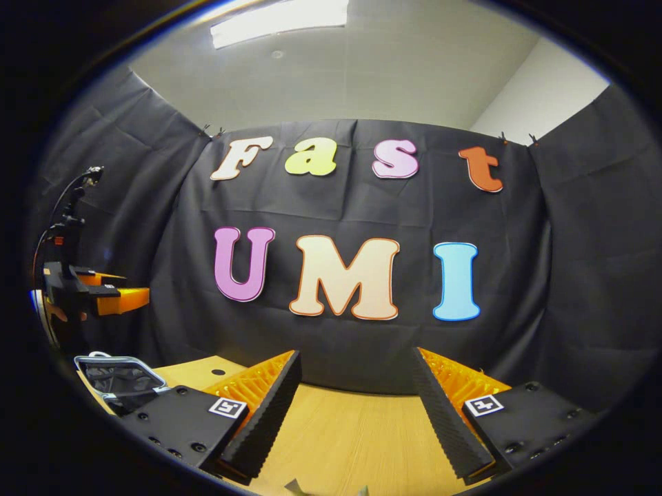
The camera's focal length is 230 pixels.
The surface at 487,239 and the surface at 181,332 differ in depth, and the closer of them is the surface at 487,239.
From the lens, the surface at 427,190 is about 75.7cm away.
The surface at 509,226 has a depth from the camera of 65.1cm.
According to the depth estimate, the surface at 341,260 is 72.2cm from the camera.
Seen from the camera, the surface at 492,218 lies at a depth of 67.9cm.
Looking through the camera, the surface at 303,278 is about 71.9cm away.
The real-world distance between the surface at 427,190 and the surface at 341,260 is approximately 44.2cm.
